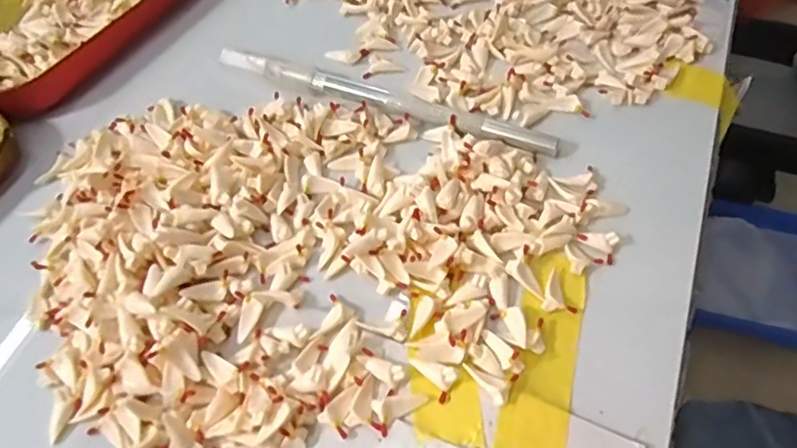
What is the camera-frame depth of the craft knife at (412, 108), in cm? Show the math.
Edge pixels: (219, 57), (558, 145)
Physical size across the view ≈ 14.2 cm
Size in the image = √((558 - 219)² + (145 - 57)²) = 350 px
Focal length ≈ 570 px
Distance from the camera = focal length × physical size / size in the image = 570 × 14.2 / 350 = 23.1 cm
